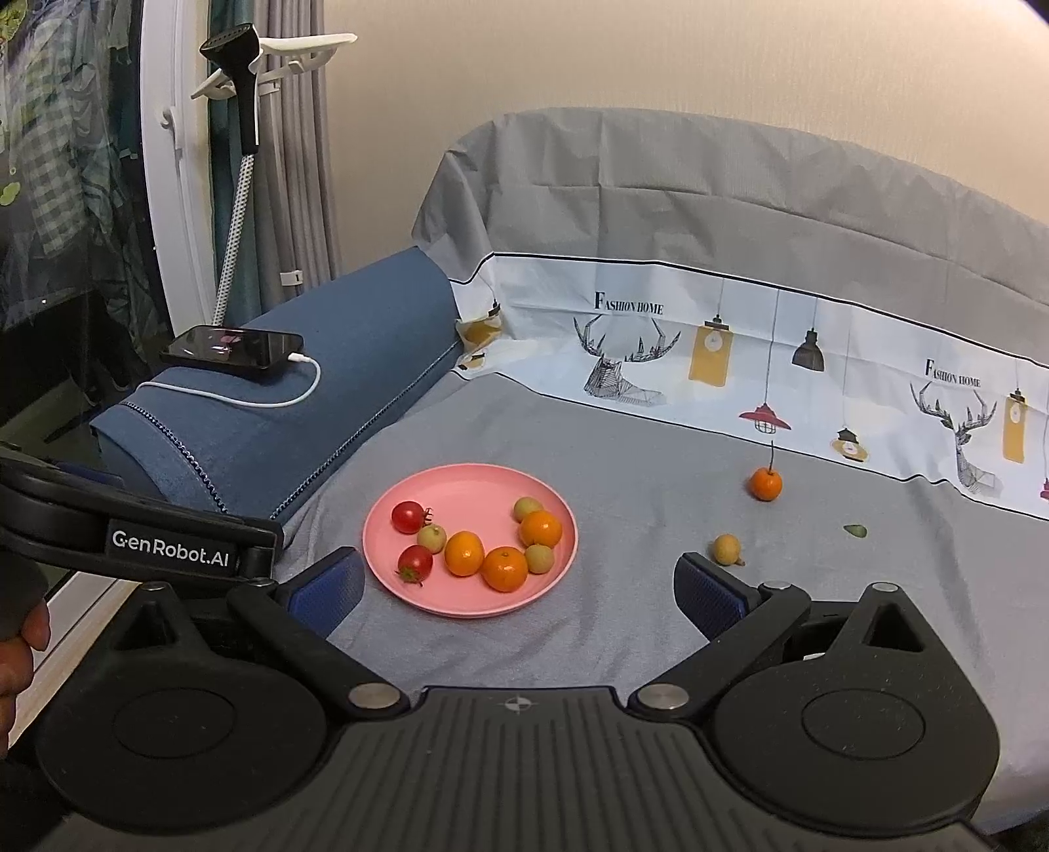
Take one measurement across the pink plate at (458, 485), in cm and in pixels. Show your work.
True size ≈ 19.9 cm
Opposite edges: (361, 541), (579, 541)
Size in the image = 579 − 361 = 218 px
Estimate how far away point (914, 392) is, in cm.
61.9
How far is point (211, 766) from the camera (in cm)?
3.7
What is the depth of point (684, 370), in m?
0.744
